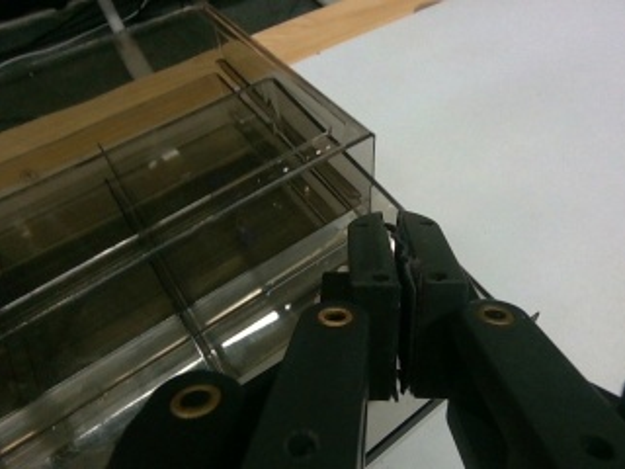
range to the spot at pixel (295,45)	41 cm
the spot at pixel (569,311) distance from lens	21 cm
greater camera distance (the spot at pixel (331,86), the spot at pixel (32,20))	the spot at pixel (32,20)
the spot at pixel (456,90) or the spot at pixel (288,59) farther away	the spot at pixel (288,59)
the spot at pixel (536,208) depth value	25 cm
true distance the spot at pixel (331,86) to the spot at pixel (456,90)	10 cm
